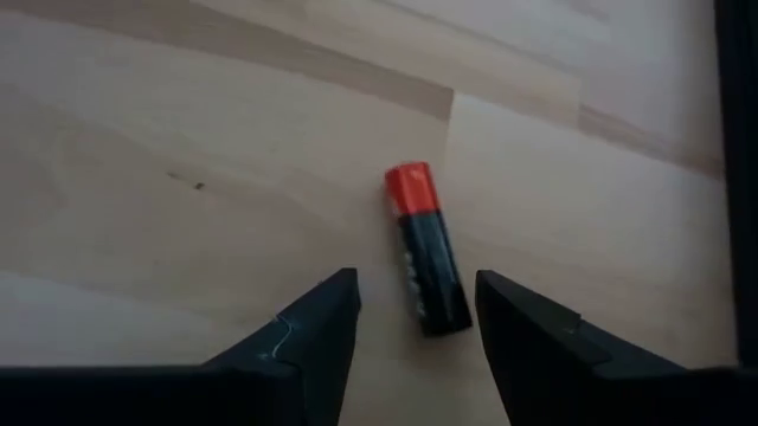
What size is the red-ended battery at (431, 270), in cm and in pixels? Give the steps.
Physical size ≈ 4.8 cm
Edge pixels: (403, 165), (448, 333)
Apparent size = √((448 − 403)² + (333 − 165)²) = 174 px
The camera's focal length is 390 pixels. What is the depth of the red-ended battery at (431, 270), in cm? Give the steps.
Depth = focal length × physical size / apparent size = 390 × 4.8 / 174 = 10.8 cm
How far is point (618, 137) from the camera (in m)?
0.14
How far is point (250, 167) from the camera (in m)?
0.11
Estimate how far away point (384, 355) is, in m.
0.11
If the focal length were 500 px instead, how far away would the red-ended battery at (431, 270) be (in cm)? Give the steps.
Depth = focal length × physical size / apparent size = 500 × 4.8 / 174 = 13.8 cm
